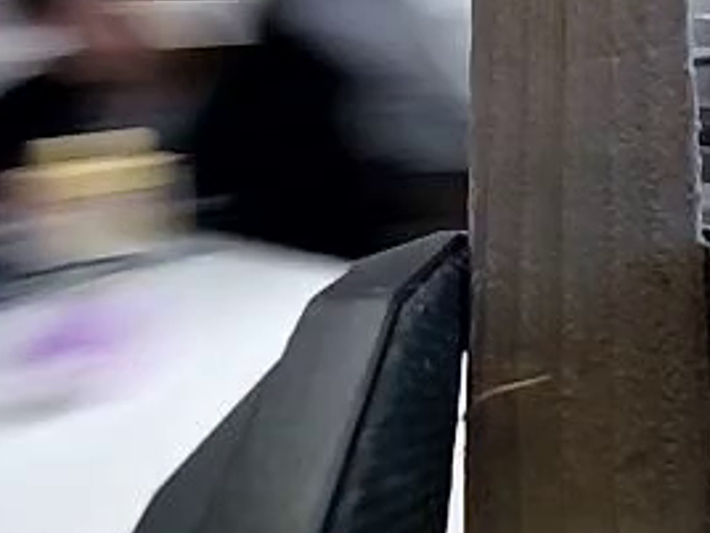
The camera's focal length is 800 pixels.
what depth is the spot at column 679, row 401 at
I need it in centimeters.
About 8.6 centimeters.
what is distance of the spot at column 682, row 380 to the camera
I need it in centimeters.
About 8.6 centimeters.
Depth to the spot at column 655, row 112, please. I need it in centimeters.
About 9.0 centimeters.
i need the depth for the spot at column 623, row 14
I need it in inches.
About 3.6 inches.
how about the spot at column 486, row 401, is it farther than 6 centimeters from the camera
Yes.
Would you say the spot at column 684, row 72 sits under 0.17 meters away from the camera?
Yes.
